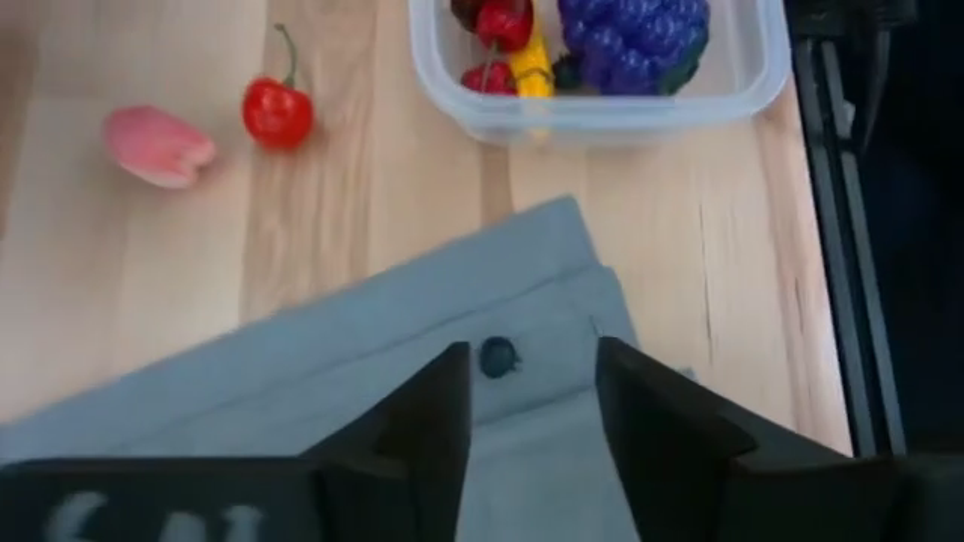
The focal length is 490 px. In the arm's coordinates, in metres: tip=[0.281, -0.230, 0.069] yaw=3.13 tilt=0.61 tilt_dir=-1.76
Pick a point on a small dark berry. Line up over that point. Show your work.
Small dark berry: pixel (500, 357)
Where the gripper would land: (492, 376)
Gap right in the picture ~ 0.003 m
Gap up in the picture ~ 0.006 m
Picture right, in the arm's axes = (cos(yaw), sin(yaw)) = (cos(3.13), sin(3.13)) = (-1.000, 0.012)
Picture up, in the arm's axes = (-sin(yaw), cos(yaw)) = (-0.012, -1.000)
Move = gap right * picture right + gap up * picture up = 0.003 * (-1.000, 0.012) + 0.006 * (-0.012, -1.000) = (-0.003, -0.006) m
Goal = tip + move = (0.281, -0.230) + (-0.003, -0.006) = (0.278, -0.236) m
Distance to move = sqrt((-0.003)**2 + (-0.006)**2) = 0.007 m
Already lined up (within 0.02 m)? 0.007 < 0.02, so yes
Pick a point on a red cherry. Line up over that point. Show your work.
Red cherry: pixel (277, 112)
Where the gripper would land: (492, 376)
Gap right in the picture ~ -0.080 m
Gap up in the picture ~ 0.094 m
Picture right, in the arm's axes = (cos(yaw), sin(yaw)) = (cos(3.13), sin(3.13)) = (-1.000, 0.012)
Picture up, in the arm's axes = (-sin(yaw), cos(yaw)) = (-0.012, -1.000)
Move = gap right * picture right + gap up * picture up = -0.080 * (-1.000, 0.012) + 0.094 * (-0.012, -1.000) = (0.079, -0.095) m
Goal = tip + move = (0.281, -0.230) + (0.079, -0.095) = (0.360, -0.325) m
Distance to move = sqrt(0.079**2 + (-0.095)**2) = 0.124 m
Already lined up (within 0.02 m)? 0.124 >= 0.02, so no
